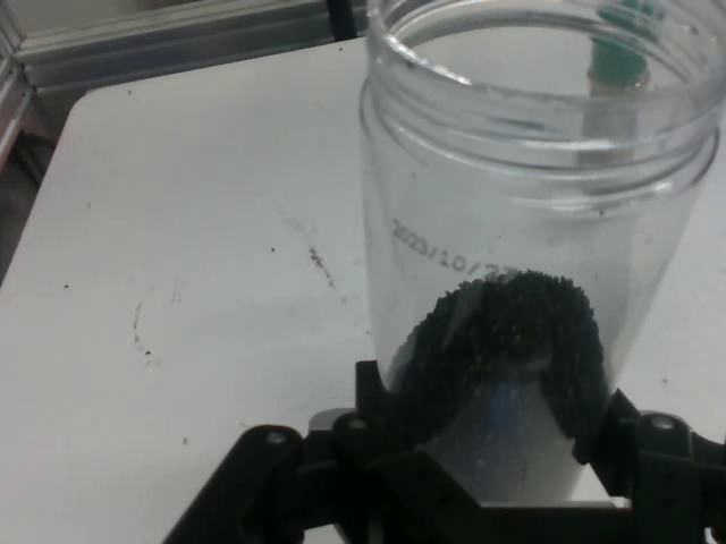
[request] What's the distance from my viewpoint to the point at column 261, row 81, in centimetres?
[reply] 60.2
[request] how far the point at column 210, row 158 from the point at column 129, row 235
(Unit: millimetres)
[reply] 92
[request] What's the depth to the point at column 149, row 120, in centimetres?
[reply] 58.6
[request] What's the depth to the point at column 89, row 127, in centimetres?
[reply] 59.4
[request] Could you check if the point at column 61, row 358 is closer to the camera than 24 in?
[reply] yes
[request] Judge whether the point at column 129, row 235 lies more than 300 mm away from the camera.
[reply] yes
